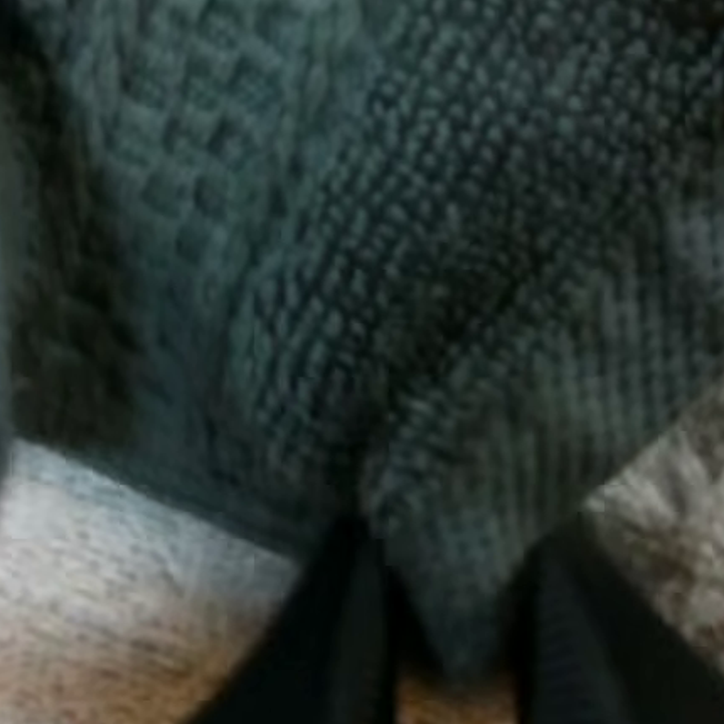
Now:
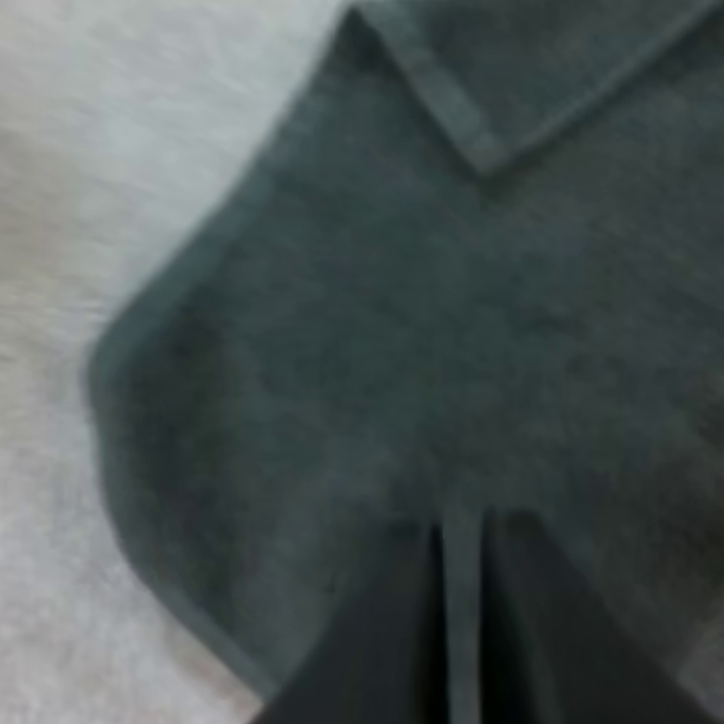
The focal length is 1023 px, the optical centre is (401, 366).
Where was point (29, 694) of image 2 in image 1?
out of view
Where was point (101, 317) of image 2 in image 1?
out of view
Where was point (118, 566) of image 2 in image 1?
out of view
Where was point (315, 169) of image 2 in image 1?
out of view
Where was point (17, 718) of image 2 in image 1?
out of view
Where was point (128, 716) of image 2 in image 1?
out of view
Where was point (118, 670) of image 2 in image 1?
out of view
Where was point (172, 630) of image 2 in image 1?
out of view
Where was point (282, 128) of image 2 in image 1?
out of view
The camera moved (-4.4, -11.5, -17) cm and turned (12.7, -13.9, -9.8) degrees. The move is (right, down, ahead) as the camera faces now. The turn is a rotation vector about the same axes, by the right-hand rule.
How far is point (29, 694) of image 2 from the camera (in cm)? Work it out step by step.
In image 1: out of view, so can't triangulate
Depth by eye ≈ 35.8 cm
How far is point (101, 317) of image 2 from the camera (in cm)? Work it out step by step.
In image 1: out of view, so can't triangulate
Depth by eye ≈ 37.7 cm
